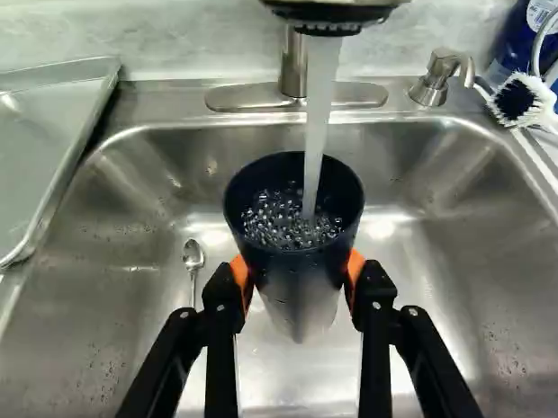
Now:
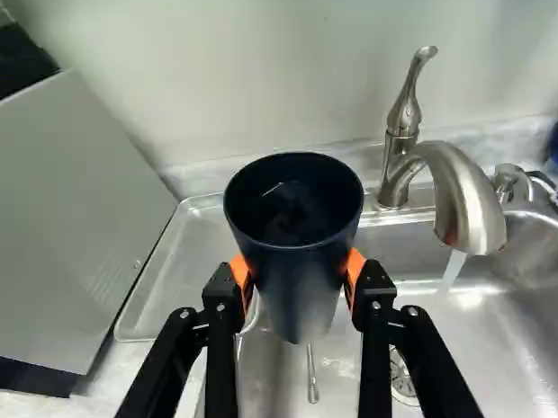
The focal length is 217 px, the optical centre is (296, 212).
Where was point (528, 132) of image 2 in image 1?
[478, 15]
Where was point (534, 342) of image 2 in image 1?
[435, 270]
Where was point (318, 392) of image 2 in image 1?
hidden
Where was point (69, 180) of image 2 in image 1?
out of view
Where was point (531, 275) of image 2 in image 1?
[445, 200]
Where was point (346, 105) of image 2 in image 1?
out of view
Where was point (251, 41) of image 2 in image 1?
out of view
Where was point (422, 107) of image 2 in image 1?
out of view
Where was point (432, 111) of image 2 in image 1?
out of view
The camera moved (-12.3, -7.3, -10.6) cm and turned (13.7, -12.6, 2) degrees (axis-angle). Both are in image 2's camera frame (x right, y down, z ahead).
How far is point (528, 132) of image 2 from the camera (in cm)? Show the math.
Match in image 1: (478, 15)
Lens distortion: too large to triangulate
Depth ≈ 40.6 cm
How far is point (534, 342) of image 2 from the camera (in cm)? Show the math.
Match in image 1: (435, 270)
Lens distortion: too large to triangulate
Depth ≈ 38.8 cm
